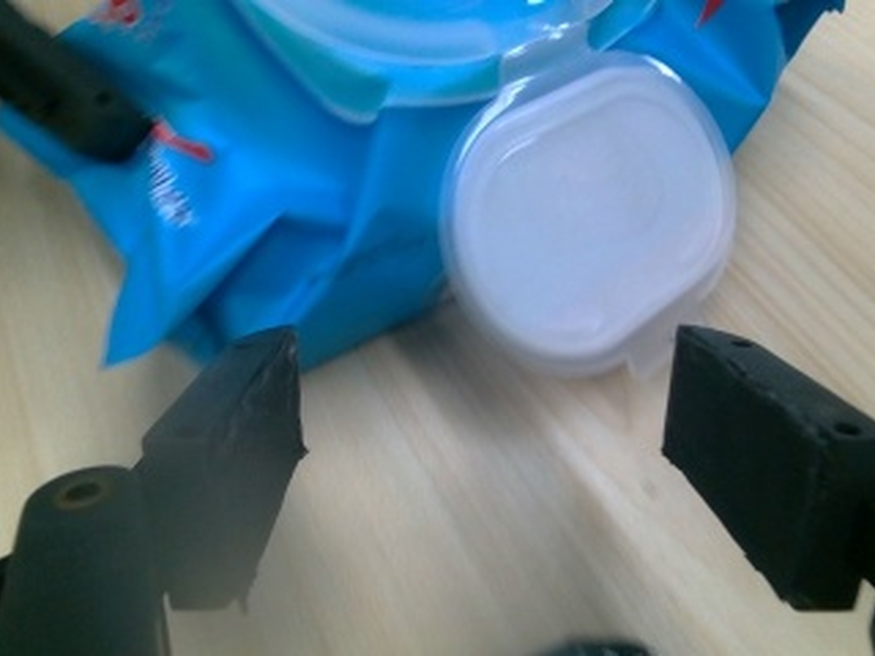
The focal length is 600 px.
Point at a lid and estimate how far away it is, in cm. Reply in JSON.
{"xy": [591, 211], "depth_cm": 13.6}
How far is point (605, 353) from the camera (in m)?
0.139
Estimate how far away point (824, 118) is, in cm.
19.2
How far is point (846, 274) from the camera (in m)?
0.164
